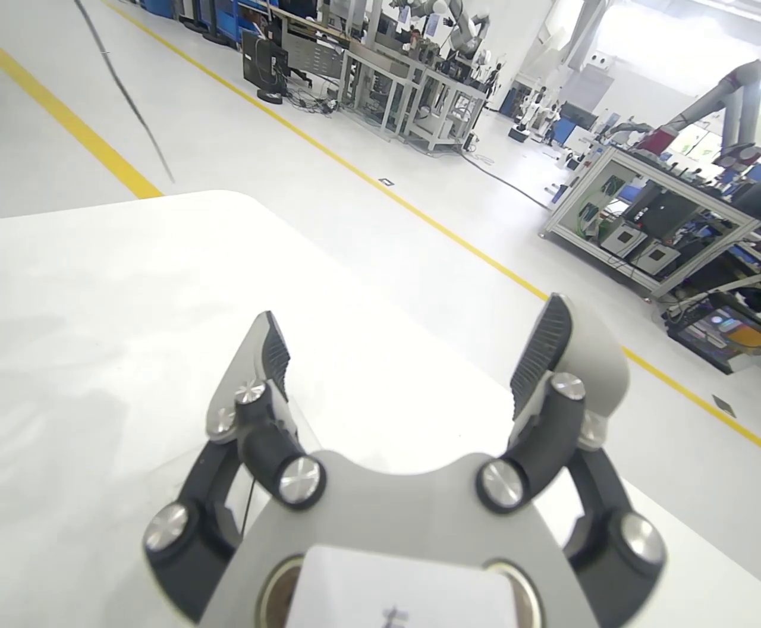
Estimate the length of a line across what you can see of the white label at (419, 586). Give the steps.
Actual span ≈ 3.6 cm
Edges: (296, 586), (510, 586)
Span in the image = 510 − 296 = 214 px
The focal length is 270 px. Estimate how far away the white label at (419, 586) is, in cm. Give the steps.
Distance = focal length × actual span ÷ span in the image = 270 × 3.6 ÷ 214 = 4.5 cm
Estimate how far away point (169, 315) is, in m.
0.27
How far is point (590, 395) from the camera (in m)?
0.07
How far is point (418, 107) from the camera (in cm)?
344.4
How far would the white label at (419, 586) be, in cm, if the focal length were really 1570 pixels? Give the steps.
Distance = focal length × actual span ÷ span in the image = 1570 × 3.6 ÷ 214 = 26.4 cm
